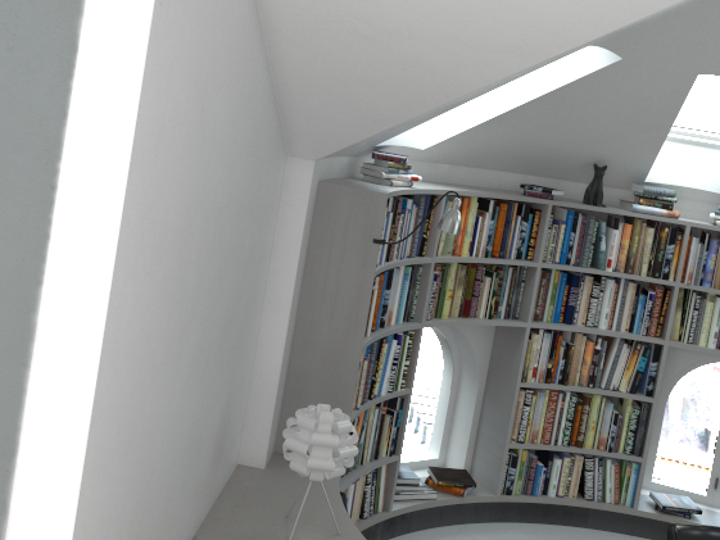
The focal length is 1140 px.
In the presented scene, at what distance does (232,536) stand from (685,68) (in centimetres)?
346

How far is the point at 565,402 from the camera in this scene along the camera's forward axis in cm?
731

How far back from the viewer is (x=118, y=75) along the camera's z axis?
2.62 m

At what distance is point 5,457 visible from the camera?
9.12 ft

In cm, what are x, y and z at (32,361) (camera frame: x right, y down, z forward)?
(-78, 21, 274)

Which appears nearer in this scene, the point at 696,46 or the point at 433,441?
the point at 696,46

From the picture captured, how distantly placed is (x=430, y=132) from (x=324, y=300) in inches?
55.1

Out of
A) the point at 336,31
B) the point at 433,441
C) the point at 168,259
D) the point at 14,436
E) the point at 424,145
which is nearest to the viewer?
the point at 14,436

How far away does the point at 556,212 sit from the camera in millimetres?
7223

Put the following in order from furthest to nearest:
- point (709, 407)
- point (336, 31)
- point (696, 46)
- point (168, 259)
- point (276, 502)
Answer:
point (709, 407) → point (696, 46) → point (276, 502) → point (336, 31) → point (168, 259)

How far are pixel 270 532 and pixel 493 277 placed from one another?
2695 millimetres

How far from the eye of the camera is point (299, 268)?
213 inches

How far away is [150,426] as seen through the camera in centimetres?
342

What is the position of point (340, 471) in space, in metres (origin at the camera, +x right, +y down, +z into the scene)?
(-0.08, 0.81, 4.72)

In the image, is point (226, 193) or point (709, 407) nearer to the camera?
point (226, 193)

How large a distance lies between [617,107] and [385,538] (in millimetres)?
2814

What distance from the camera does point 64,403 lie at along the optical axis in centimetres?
275

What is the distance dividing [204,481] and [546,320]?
126 inches

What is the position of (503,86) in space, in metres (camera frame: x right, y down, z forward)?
(0.80, -1.02, 6.23)

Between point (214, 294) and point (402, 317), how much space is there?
246 centimetres

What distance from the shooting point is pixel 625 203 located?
7267 millimetres

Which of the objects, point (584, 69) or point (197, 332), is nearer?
point (197, 332)

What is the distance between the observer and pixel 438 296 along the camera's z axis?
264 inches
